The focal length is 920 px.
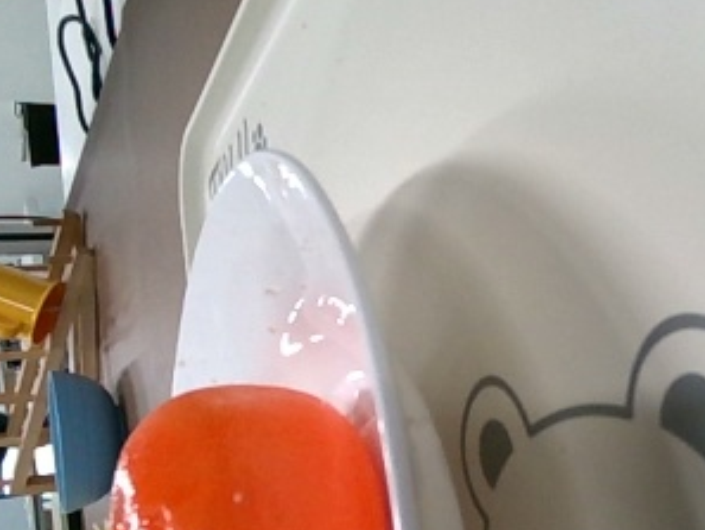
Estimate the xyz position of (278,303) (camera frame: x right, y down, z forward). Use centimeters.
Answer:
(-1.8, 1.0, 24.4)

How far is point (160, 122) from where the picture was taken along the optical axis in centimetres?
60.2

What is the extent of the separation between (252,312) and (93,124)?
0.725 metres

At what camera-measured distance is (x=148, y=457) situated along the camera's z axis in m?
0.194

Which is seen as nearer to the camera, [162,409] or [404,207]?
[162,409]

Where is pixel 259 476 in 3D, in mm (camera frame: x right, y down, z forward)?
(-19, 43, 188)

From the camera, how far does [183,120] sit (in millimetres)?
530

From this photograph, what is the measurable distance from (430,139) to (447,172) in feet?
0.041

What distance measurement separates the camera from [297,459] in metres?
0.192

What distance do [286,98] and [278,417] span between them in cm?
17.0

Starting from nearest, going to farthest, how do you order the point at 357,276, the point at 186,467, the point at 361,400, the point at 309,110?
the point at 357,276, the point at 186,467, the point at 361,400, the point at 309,110

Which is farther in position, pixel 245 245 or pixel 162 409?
pixel 245 245

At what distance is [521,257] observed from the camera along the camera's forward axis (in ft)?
0.626

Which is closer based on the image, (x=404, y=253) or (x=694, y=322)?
(x=694, y=322)

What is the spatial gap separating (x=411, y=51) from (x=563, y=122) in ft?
0.243

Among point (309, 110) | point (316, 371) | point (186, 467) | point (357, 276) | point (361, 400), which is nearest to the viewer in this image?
point (357, 276)

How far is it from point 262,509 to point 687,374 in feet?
0.295

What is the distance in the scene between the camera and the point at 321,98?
1.005 ft

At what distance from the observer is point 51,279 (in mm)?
1062

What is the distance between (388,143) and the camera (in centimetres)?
25.6

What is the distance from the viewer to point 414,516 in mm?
138

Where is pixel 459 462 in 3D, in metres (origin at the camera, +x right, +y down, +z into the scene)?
(0.026, 0.048, 0.221)

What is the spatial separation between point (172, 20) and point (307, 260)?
1.186 feet
